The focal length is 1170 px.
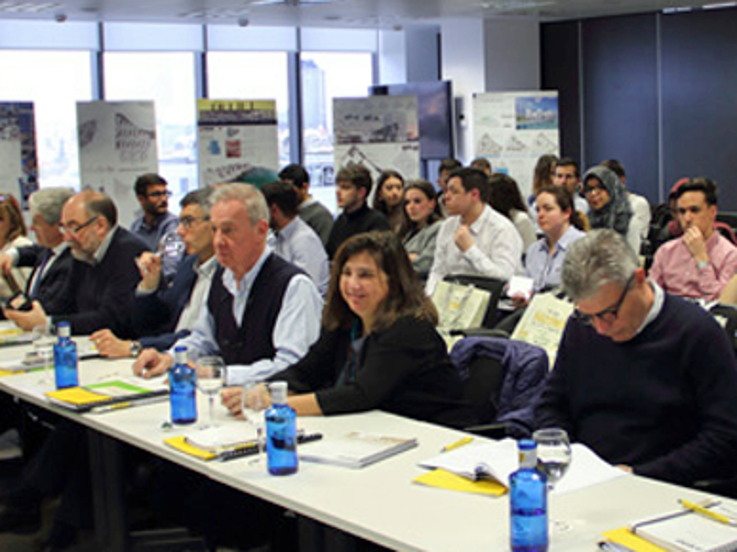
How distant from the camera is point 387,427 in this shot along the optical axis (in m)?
3.64

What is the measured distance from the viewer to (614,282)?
3.17 meters

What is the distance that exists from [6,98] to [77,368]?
387 inches

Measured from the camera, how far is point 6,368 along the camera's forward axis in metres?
4.86

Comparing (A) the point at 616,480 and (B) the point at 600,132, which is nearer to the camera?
(A) the point at 616,480

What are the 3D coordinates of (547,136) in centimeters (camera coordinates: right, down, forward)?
(201, -157, 1303)

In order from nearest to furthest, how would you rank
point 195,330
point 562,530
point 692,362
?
point 562,530
point 692,362
point 195,330

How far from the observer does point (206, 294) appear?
5.22 m

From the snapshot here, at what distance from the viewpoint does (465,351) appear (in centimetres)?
404

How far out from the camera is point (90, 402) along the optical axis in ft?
13.4

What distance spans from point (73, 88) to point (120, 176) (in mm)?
2499

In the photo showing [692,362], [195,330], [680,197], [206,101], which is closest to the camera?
[692,362]

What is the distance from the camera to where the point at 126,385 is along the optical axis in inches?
172

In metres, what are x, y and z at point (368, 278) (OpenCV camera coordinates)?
(0.00, 0.01, 3.84)

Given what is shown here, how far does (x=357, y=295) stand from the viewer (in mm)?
3864

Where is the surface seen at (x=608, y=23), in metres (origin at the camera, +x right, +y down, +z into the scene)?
(3.00, -3.15, 14.38)

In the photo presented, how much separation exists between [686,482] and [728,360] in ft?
1.17

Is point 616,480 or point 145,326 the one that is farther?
point 145,326

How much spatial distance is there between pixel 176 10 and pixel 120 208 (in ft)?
7.15

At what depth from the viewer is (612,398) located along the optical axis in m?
3.33

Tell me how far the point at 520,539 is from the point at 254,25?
12904mm

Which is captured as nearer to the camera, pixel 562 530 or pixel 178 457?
pixel 562 530

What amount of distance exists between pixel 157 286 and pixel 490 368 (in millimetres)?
2367
